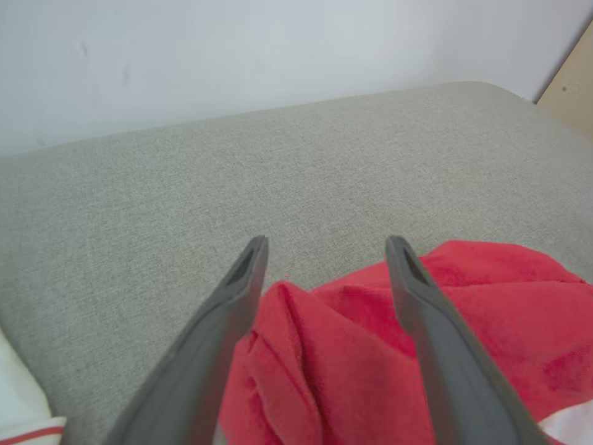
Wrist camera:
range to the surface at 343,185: 26 cm.
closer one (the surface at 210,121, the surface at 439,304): The surface at 439,304.
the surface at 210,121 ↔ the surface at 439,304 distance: 29 cm.
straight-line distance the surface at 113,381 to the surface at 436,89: 52 cm.
